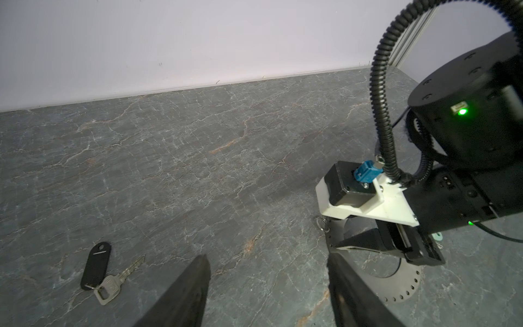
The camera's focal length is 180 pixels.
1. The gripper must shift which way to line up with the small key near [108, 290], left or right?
For alignment with the small key near [108, 290], the direction of travel is left.
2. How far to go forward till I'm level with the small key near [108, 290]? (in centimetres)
Projected onto the approach axis, the distance from the fingertips to the small key near [108, 290] comes to 6.4 cm.
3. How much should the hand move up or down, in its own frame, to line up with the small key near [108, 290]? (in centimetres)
The up/down move of the end effector in its own frame that lines it up with the small key near [108, 290] is 12.6 cm down.
